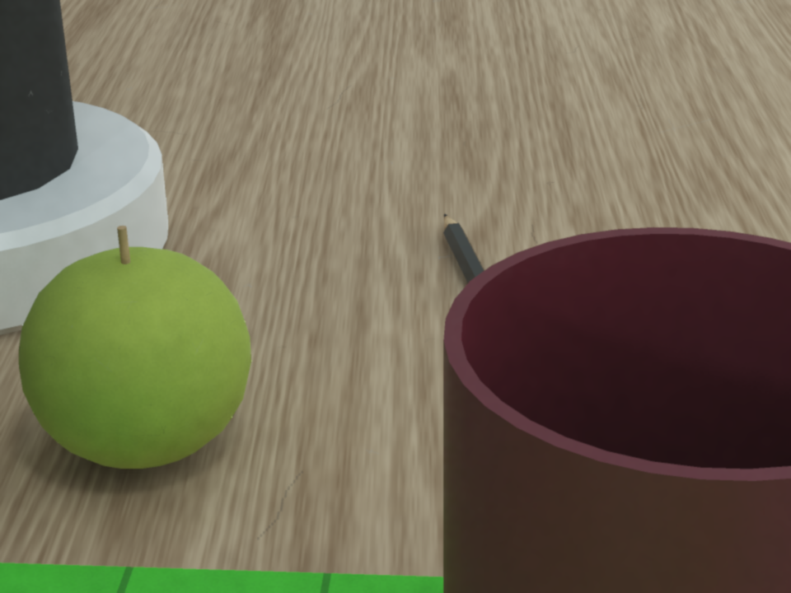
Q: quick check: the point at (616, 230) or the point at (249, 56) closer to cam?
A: the point at (616, 230)
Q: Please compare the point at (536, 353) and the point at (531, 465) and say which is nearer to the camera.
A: the point at (531, 465)
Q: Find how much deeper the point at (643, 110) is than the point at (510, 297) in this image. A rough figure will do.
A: around 0.37 m
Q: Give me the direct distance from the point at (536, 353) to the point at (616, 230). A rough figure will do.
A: around 0.03 m
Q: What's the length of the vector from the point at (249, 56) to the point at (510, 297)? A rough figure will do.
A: around 0.46 m
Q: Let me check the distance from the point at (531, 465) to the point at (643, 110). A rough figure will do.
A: around 0.44 m
